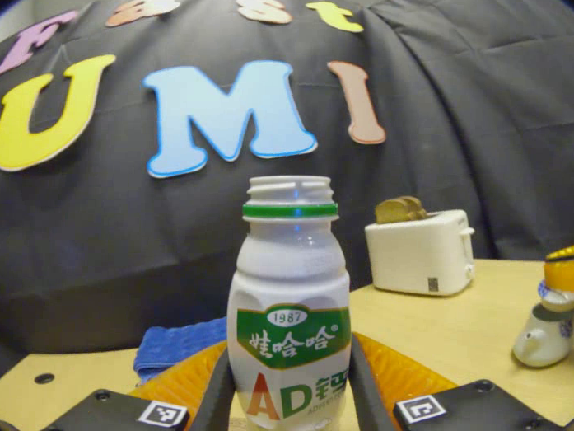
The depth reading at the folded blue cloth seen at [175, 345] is 36.1 centimeters.
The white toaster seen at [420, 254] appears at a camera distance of 40.5 centimeters.
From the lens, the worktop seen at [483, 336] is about 21.8 centimeters away.
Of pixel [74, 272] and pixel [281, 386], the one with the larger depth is pixel [74, 272].
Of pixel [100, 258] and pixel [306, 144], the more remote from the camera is pixel [306, 144].
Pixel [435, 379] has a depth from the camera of 7.2 centimeters.
